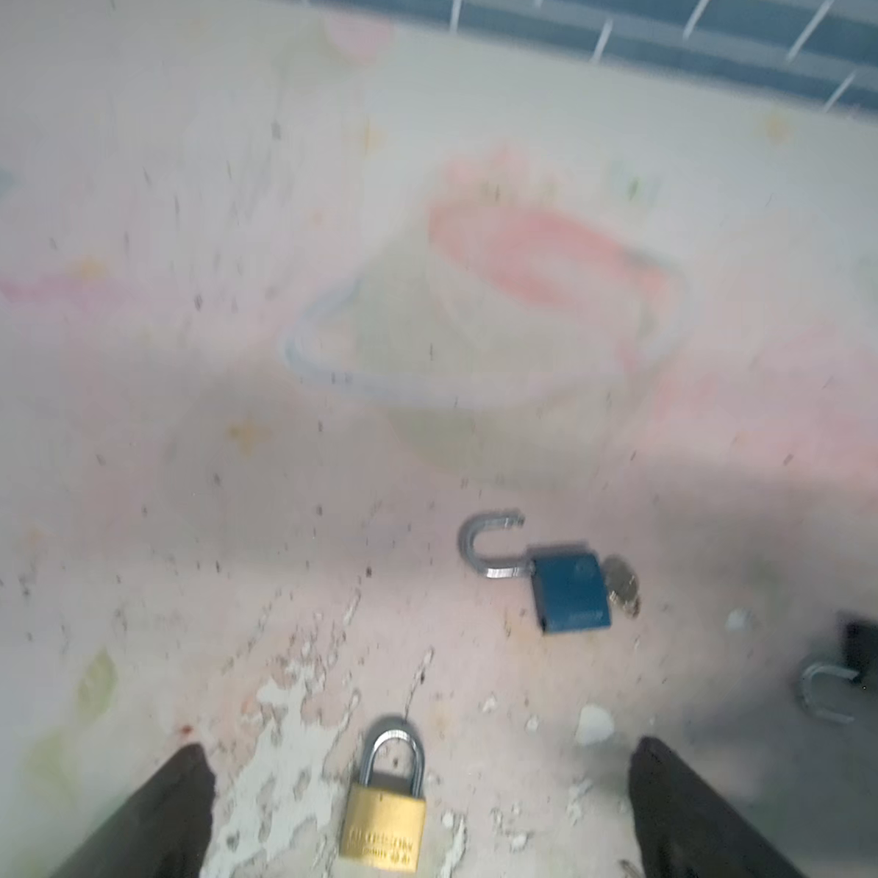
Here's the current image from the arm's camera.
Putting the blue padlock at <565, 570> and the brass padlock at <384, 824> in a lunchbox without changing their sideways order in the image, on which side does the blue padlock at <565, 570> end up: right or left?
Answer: right
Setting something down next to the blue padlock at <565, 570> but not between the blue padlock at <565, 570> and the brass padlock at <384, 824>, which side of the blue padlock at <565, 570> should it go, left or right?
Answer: right
